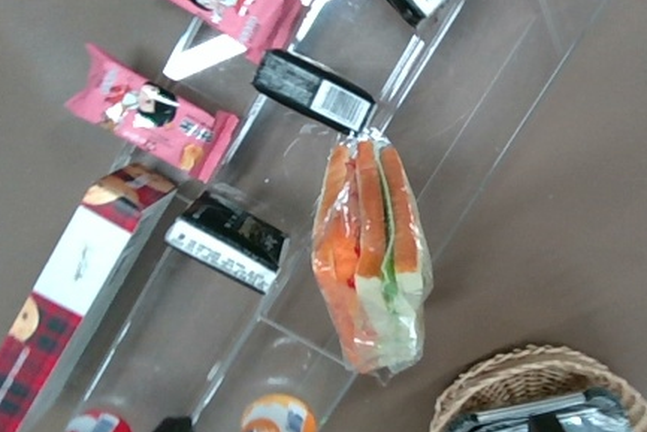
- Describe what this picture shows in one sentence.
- A plastic-wrapped sandwich, pink snack packets, small black packages and a red-and-white box are on or around a clear plastic rack on a brown surface, with a wicker basket in the corner.
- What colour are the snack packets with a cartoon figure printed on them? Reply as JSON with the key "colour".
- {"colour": "pink"}
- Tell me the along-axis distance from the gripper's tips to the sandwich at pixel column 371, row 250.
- Looks like 0.123 metres.
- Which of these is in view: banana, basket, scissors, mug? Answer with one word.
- Basket
